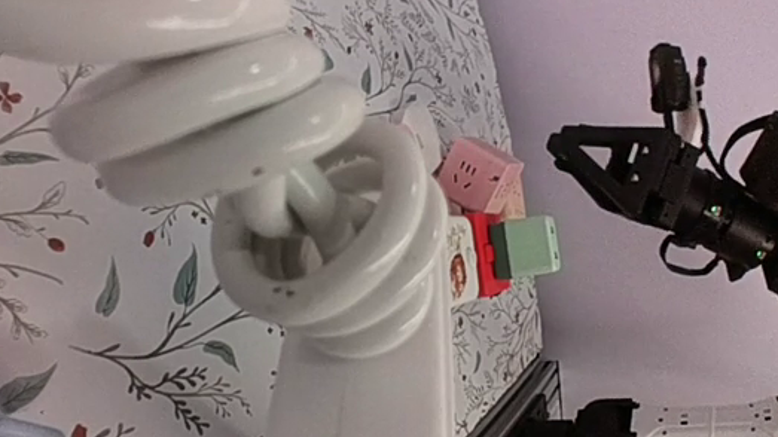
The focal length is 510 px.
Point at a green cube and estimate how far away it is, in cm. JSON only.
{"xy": [524, 244], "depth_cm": 34.0}
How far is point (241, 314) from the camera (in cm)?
27.6
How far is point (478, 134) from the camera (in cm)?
62.2
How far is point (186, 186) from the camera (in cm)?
6.0
